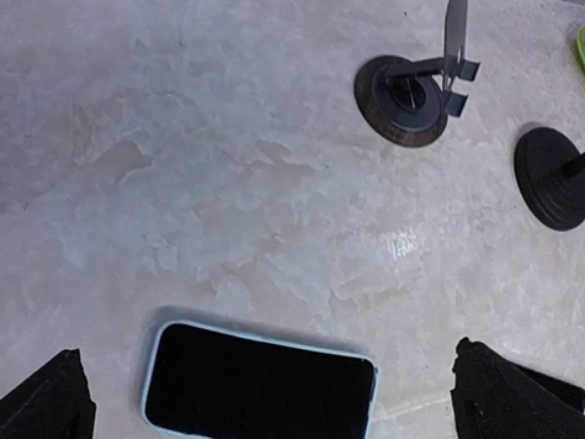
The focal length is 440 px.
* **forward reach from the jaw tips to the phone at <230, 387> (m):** 0.097
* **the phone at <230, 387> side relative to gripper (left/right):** left
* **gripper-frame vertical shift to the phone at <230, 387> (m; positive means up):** -0.149
